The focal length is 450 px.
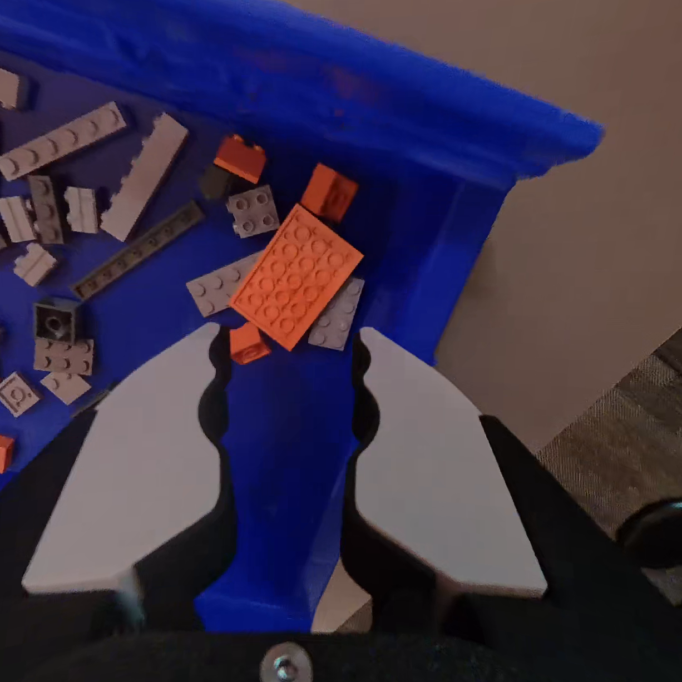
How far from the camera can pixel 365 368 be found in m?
0.113

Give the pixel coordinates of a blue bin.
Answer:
(339, 100)

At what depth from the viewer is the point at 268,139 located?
0.545ft

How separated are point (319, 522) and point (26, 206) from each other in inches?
6.59

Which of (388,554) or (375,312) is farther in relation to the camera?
(375,312)

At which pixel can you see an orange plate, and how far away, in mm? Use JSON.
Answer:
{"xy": [296, 275], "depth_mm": 176}

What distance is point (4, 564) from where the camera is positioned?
0.185ft

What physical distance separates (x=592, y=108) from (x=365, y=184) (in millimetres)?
87

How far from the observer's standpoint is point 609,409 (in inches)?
44.38

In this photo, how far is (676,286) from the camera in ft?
0.699

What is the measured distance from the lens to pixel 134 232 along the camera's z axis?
17.2 centimetres

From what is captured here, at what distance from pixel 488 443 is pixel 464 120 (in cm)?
6.1

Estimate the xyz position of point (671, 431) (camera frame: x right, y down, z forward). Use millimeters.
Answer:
(786, 226, 1171)

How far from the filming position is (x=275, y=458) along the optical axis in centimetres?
22.1

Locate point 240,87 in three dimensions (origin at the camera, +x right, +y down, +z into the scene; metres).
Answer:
(-0.025, -0.060, 0.109)

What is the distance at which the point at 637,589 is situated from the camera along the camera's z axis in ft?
0.214

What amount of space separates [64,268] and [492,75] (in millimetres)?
179
